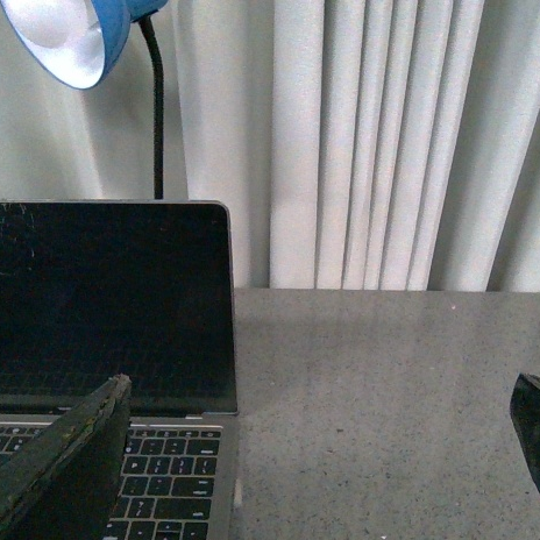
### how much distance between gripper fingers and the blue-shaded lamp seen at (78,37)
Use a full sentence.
The separation between the fingertips and the blue-shaded lamp seen at (78,37) measures 36.6 centimeters.

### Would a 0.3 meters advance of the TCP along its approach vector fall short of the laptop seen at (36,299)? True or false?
false

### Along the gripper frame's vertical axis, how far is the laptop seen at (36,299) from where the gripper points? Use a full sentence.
The up/down offset of the laptop seen at (36,299) from the tool axis, in the end effector's frame, is 11.1 centimeters down.

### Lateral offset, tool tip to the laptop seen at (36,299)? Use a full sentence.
With respect to the gripper tips, the lateral displacement of the laptop seen at (36,299) is 18.7 centimeters to the left.

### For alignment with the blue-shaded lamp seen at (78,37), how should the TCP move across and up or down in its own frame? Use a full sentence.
To line the gripper up with the blue-shaded lamp seen at (78,37) in its own frame, it should move 16.1 centimeters to the left and 5.7 centimeters up.

